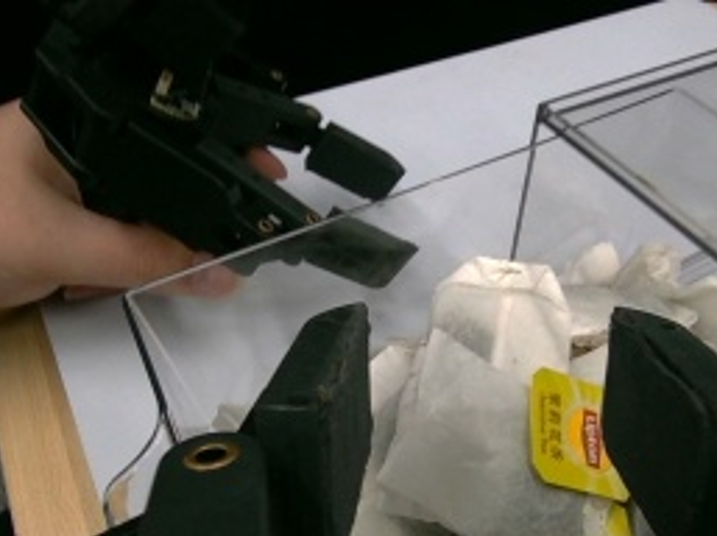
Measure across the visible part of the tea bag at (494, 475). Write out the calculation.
Actual size ≈ 2.8 cm
Endpoints: (458, 535), (526, 426)
Apparent size = sqrt((526 - 458)^2 + (535 - 426)^2) = 128 px
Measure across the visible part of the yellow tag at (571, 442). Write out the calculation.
Actual size ≈ 2.7 cm
Endpoints: (554, 372), (583, 488)
Apparent size = sqrt((583 - 554)^2 + (488 - 372)^2) = 120 px
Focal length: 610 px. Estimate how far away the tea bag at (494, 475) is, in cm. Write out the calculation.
Distance = focal length * actual size / apparent size = 610 * 2.8 / 128 = 13.3 cm
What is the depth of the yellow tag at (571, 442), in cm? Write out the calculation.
Distance = focal length * actual size / apparent size = 610 * 2.7 / 120 = 13.7 cm
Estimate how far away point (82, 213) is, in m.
0.208
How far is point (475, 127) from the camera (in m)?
0.348
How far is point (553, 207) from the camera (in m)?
0.178
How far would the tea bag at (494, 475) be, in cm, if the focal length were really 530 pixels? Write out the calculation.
Distance = focal length * actual size / apparent size = 530 * 2.8 / 128 = 11.6 cm
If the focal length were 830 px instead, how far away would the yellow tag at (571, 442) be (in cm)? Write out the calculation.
Distance = focal length * actual size / apparent size = 830 * 2.7 / 120 = 18.7 cm
